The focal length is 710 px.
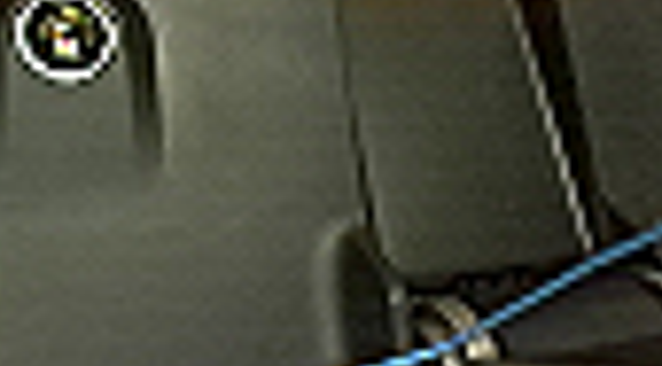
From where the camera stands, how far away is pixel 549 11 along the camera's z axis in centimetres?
56.7

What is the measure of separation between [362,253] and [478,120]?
17.2cm

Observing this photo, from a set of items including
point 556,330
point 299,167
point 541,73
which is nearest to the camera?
point 556,330

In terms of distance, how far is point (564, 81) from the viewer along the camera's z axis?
0.553 meters

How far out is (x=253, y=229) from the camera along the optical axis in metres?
0.450

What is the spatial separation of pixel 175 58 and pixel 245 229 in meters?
0.119

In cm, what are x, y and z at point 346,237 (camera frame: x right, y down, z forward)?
(1.1, 3.5, 45.7)

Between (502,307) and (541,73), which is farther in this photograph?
(541,73)

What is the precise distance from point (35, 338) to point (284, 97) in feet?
0.669

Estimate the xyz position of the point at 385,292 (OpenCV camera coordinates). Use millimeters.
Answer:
(33, 64, 415)

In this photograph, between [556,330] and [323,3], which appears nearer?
[556,330]

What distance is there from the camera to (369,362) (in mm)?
425

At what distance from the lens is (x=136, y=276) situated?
1.422ft

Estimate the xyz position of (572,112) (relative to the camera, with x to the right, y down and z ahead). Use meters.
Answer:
(0.194, -0.056, 0.548)

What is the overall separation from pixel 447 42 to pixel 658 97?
18.2cm

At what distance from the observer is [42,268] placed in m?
0.424

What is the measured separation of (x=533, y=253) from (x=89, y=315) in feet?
1.011

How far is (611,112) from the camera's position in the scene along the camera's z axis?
54.5 centimetres

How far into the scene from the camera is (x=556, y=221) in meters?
0.539

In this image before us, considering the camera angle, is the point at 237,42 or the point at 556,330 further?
the point at 237,42

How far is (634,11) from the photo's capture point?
1.885ft

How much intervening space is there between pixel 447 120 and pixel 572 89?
0.345 ft

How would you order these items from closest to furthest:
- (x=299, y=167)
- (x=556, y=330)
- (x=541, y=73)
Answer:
(x=556, y=330)
(x=299, y=167)
(x=541, y=73)
